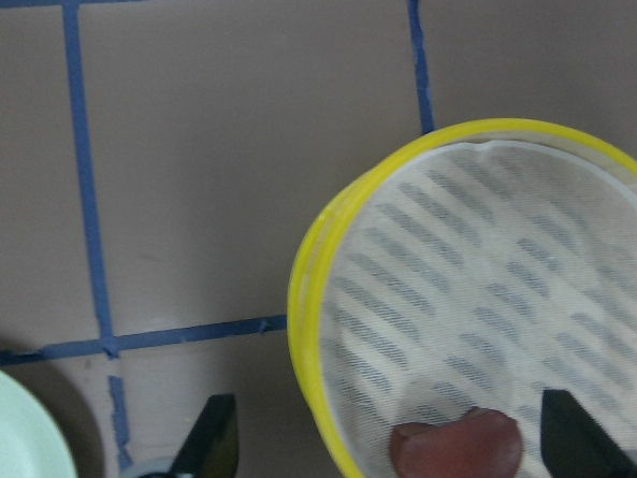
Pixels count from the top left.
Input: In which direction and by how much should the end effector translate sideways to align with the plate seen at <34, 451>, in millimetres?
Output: From here, 220 mm to the left.
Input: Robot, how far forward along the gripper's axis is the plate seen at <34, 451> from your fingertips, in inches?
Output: Close to 6.1 in.
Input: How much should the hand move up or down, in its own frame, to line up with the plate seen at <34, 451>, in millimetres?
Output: It's 110 mm down in the gripper's frame.
